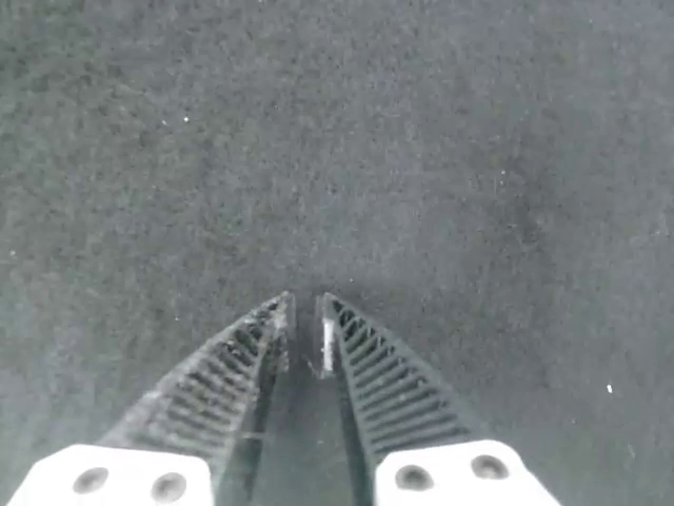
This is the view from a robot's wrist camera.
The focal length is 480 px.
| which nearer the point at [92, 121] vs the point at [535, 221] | point at [92, 121] |
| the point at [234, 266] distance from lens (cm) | 14 |
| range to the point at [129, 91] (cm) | 13 |
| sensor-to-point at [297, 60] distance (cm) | 14 |
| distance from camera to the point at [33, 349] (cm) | 13 |
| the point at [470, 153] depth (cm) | 15 |
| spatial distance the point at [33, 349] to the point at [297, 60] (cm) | 11 |
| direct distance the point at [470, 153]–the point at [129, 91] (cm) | 10 |
